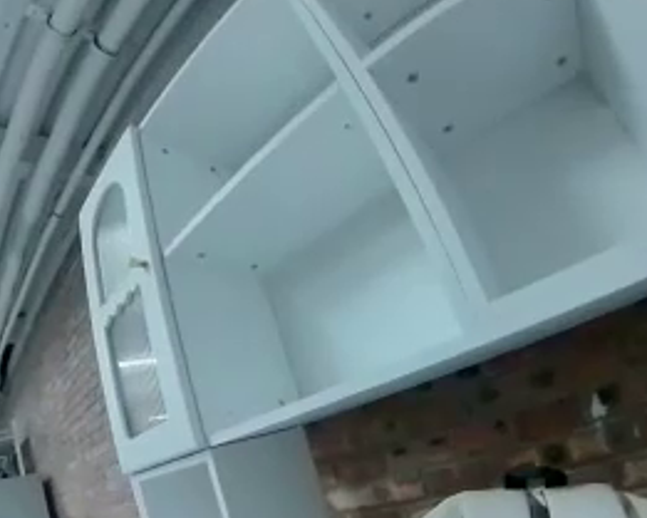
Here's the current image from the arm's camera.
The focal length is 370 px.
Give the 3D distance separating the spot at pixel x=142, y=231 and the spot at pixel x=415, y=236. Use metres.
0.457 metres
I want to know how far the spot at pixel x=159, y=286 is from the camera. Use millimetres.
575 millimetres
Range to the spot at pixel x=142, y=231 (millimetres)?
625 millimetres
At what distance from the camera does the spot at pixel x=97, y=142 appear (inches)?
54.5 inches
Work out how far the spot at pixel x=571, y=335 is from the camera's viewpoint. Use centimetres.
50.2 centimetres
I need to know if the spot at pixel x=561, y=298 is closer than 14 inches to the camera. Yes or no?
yes
